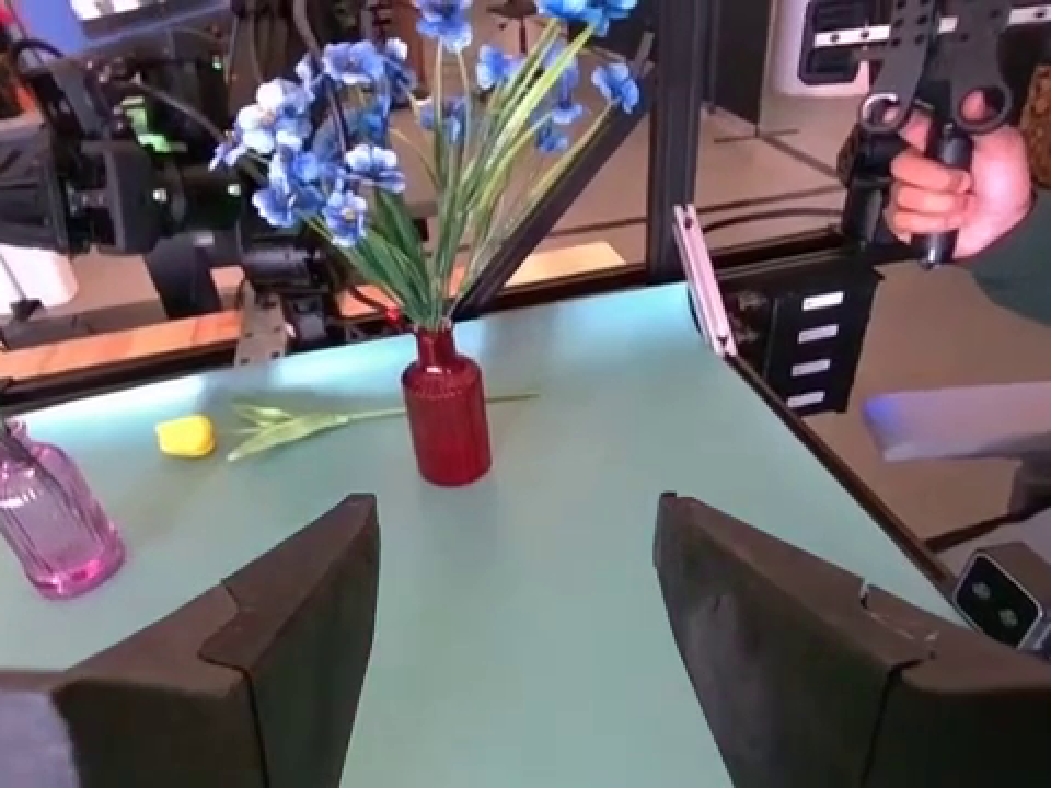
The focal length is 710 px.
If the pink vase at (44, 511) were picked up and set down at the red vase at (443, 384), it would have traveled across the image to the right.
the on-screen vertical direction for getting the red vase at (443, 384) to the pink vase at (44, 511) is down
